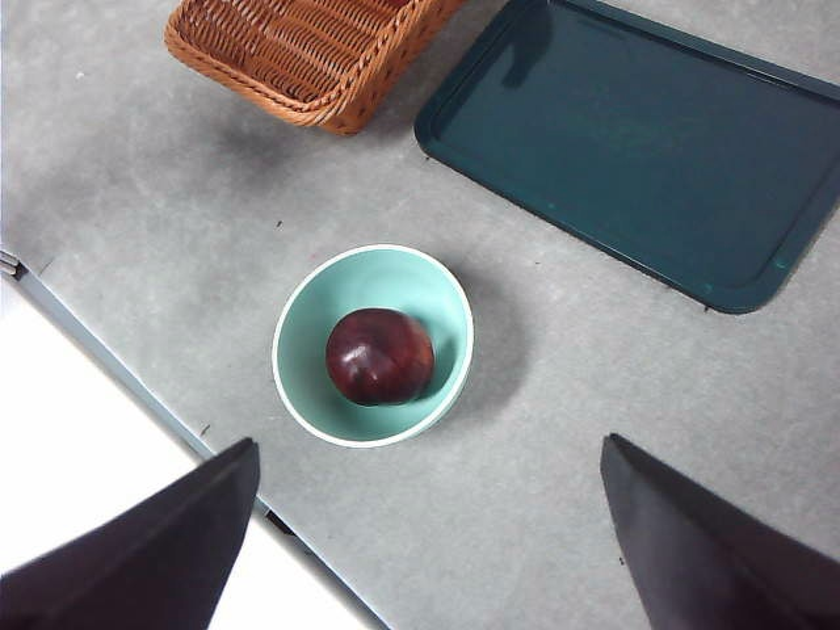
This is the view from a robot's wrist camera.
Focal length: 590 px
Checking the bowl against the plum, the one with less depth is the plum.
The physical width of the plum comes out to 0.064 meters.
The vector from the bowl seen at [395, 278] to the dark green tray seen at [630, 146] has a length of 0.178 meters.
The dark green tray has a depth from the camera of 0.391 meters.
